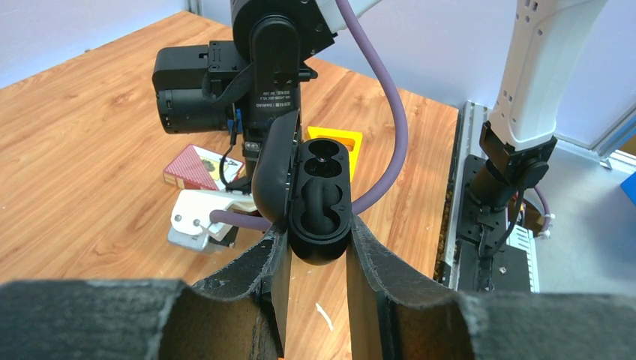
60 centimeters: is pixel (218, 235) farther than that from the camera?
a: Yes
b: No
b

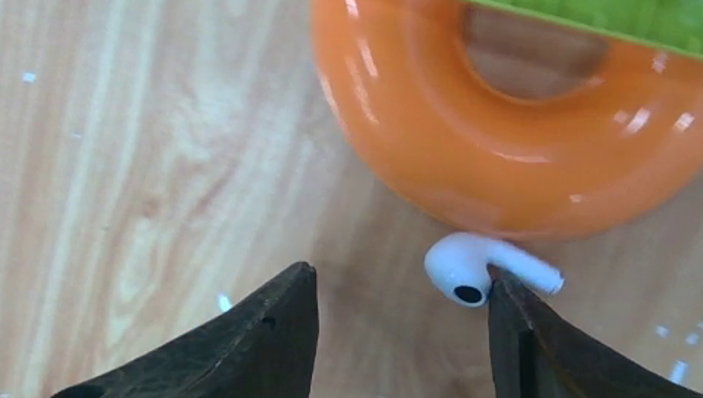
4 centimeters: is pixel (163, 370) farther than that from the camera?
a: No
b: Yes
b

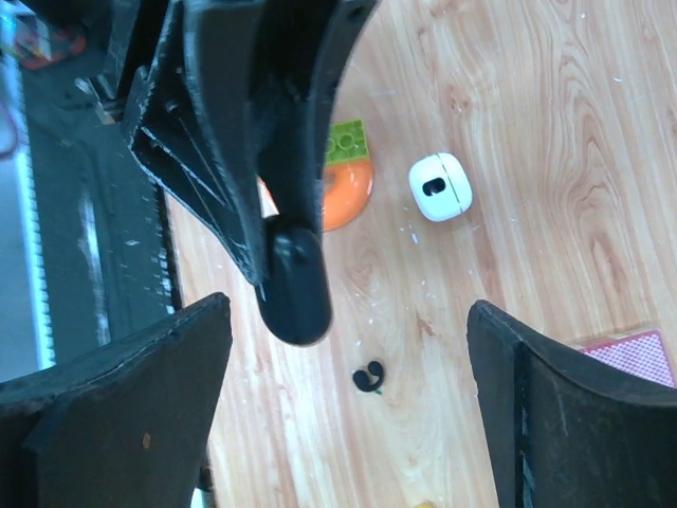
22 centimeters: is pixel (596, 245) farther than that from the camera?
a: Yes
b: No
a

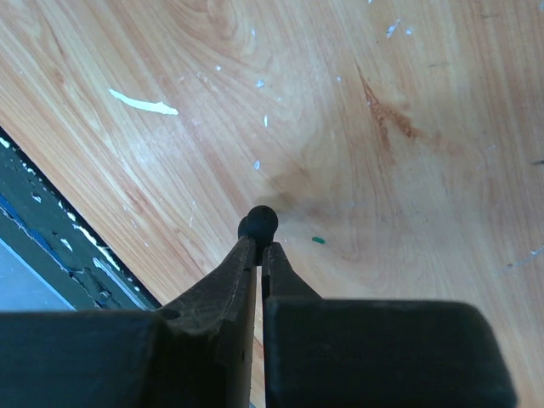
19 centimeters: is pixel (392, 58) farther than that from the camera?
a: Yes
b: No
b

